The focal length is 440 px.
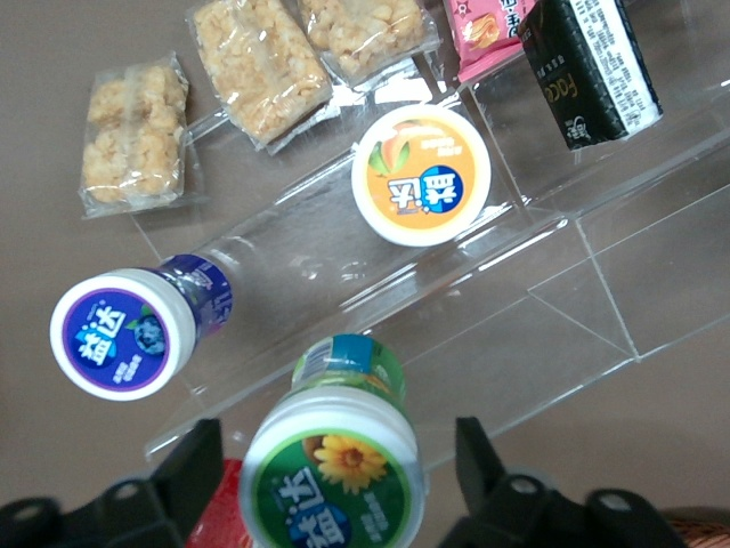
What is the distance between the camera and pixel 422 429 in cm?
37.0

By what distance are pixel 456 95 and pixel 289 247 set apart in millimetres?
171

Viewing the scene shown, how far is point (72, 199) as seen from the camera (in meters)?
0.345

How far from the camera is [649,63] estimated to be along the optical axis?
1.057 ft

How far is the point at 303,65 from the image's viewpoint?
27.6cm

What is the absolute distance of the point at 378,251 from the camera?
346mm

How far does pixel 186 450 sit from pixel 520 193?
0.970ft

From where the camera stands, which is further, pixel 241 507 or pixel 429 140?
pixel 429 140

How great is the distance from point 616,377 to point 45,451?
493 mm

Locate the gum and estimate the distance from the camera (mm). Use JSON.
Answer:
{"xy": [334, 477], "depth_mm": 122}

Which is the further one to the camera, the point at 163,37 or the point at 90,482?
the point at 90,482

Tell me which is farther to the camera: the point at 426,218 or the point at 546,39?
the point at 546,39

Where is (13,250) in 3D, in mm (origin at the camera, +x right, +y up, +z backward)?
(-289, 20, -353)

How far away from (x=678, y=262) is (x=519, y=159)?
0.500 feet

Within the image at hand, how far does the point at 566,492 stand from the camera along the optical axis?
0.379 m

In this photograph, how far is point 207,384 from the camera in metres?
0.367

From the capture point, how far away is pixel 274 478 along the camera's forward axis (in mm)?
123

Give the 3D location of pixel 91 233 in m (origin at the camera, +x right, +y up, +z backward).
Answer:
(-0.223, 0.033, -0.349)
